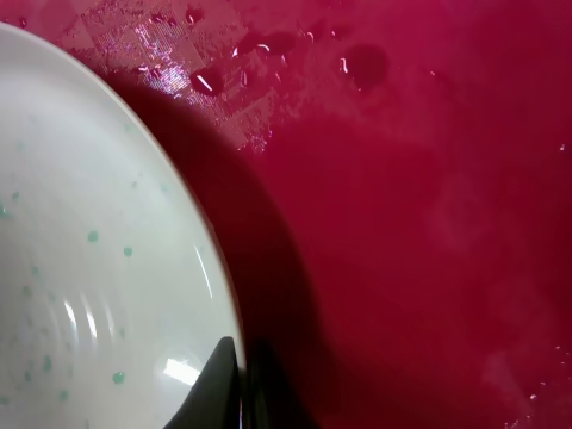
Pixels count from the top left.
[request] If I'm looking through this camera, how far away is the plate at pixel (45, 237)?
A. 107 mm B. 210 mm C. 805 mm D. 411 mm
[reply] A. 107 mm
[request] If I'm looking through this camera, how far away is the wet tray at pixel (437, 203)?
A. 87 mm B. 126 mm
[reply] A. 87 mm
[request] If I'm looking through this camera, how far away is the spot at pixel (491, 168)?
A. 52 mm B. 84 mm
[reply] B. 84 mm
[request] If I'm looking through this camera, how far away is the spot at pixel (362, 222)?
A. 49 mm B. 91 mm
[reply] B. 91 mm
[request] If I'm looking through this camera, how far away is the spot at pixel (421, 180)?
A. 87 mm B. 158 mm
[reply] A. 87 mm
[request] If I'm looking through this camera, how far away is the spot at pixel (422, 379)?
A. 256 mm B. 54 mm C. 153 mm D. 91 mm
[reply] D. 91 mm
